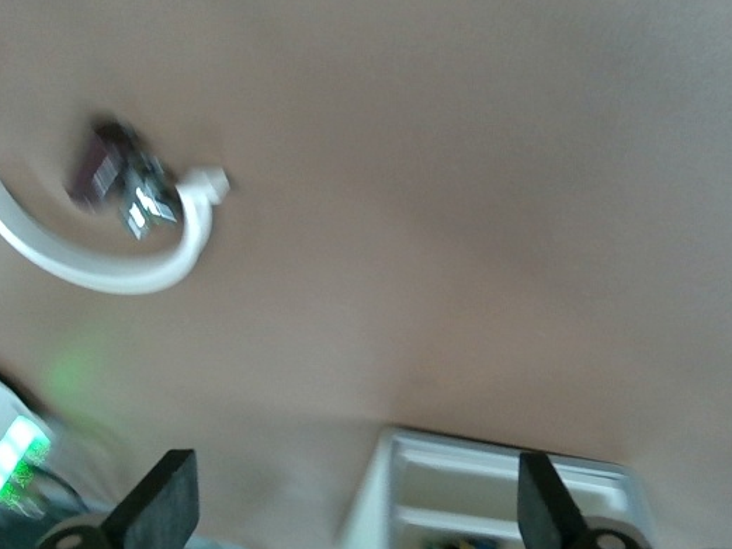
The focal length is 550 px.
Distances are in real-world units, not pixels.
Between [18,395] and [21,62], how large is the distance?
1.296 feet

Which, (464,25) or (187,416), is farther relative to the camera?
(187,416)

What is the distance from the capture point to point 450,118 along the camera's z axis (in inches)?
13.44

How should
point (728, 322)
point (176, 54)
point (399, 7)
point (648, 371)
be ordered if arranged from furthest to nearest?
1. point (648, 371)
2. point (728, 322)
3. point (176, 54)
4. point (399, 7)

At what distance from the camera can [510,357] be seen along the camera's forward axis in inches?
19.26

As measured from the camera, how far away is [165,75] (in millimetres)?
340

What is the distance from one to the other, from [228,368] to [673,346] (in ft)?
1.34

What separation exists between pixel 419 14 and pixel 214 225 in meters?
0.21

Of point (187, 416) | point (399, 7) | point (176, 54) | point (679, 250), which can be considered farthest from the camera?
point (187, 416)

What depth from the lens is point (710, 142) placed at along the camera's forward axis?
1.096ft

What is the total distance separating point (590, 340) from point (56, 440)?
1.988 feet

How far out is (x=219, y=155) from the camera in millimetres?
375

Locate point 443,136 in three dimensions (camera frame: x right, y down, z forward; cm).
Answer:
(5.0, -8.9, 35.1)

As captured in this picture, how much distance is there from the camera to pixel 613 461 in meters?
0.59

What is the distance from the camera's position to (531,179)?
0.36m

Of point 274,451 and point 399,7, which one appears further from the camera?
point 274,451

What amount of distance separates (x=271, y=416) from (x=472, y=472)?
22.6 centimetres

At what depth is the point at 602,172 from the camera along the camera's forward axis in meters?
0.36

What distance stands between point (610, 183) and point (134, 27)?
0.31m

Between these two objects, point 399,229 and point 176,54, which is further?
point 399,229

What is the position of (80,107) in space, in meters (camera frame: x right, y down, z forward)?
(-0.185, -0.109, 0.361)

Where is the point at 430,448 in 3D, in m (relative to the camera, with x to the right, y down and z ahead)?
(0.068, 0.182, 0.565)

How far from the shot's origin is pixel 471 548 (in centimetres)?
53.4
